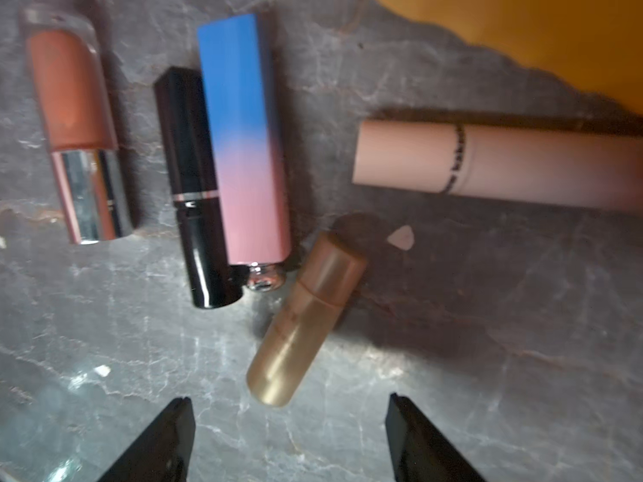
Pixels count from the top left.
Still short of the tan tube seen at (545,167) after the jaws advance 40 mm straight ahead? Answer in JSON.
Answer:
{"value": false}
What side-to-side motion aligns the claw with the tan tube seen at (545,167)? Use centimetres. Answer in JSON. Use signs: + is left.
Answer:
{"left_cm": -6.9}
